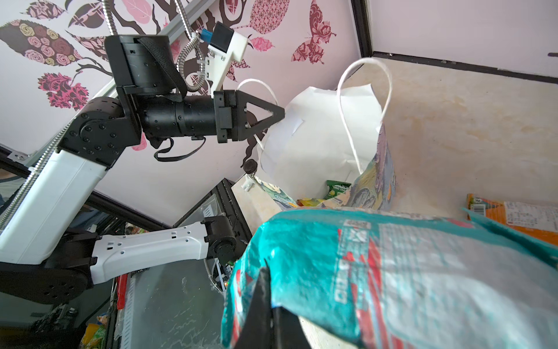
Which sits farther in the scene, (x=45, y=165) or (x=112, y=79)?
(x=112, y=79)

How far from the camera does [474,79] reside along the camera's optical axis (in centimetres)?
48.3

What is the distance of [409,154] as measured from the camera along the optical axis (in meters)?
0.464

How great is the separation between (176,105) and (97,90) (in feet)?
1.275

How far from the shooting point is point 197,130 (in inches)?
11.29

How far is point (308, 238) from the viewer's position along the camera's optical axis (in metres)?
0.084

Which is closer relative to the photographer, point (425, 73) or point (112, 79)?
point (112, 79)

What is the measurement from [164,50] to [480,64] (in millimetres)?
739

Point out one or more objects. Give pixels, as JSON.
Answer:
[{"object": "teal packet", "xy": [392, 272]}]

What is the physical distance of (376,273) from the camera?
0.227 ft

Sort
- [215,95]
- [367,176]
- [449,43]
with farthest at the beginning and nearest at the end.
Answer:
[449,43], [215,95], [367,176]

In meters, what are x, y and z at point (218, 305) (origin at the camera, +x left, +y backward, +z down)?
(0.135, -0.499, 0.336)

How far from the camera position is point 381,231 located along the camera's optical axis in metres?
0.082

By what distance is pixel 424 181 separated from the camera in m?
0.417

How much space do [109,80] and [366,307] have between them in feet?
2.172

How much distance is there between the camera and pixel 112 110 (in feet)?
0.820

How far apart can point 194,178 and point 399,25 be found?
2.761 feet

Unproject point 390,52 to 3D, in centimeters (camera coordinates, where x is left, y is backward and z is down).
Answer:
(-43.1, -70.3, -38.0)
